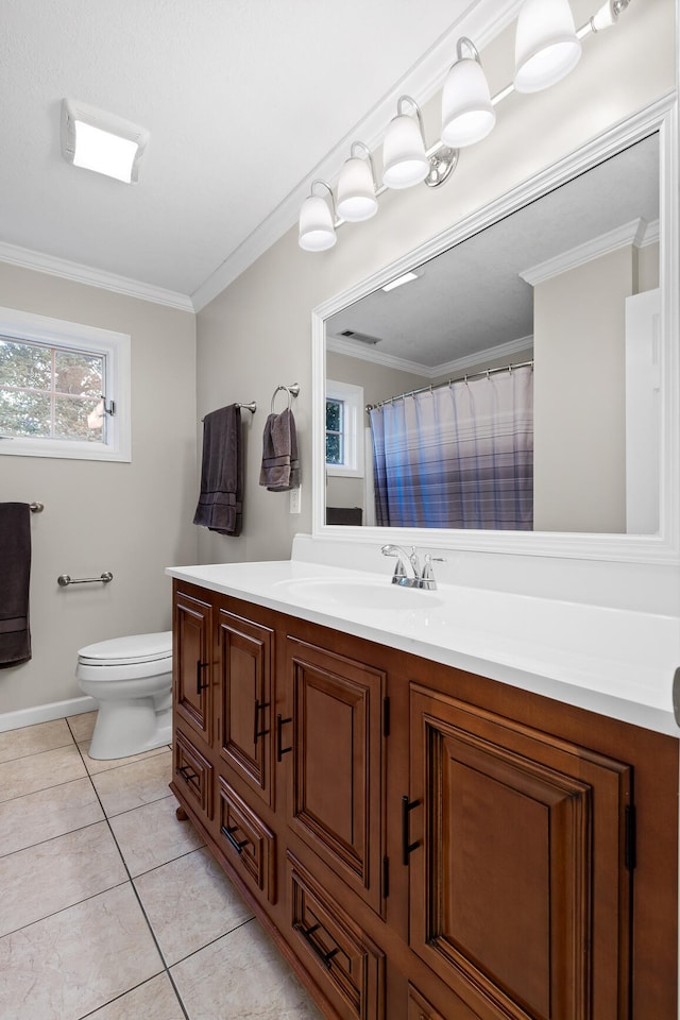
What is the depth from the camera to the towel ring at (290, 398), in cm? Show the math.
Opposite edges: (287, 385), (287, 412)
True size parallel to the image plane ≈ 11.3 cm
Apparent size = 412 - 385 = 27 px
Focal length ≈ 490 px
Distance = focal length · true size / apparent size = 490 · 11.3 / 27 = 205.1 cm
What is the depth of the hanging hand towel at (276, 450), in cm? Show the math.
Opposite edges: (284, 408), (284, 492)
True size parallel to the image plane ≈ 34.1 cm
Apparent size = 492 - 408 = 84 px
Distance = focal length · true size / apparent size = 490 · 34.1 / 84 = 198.9 cm
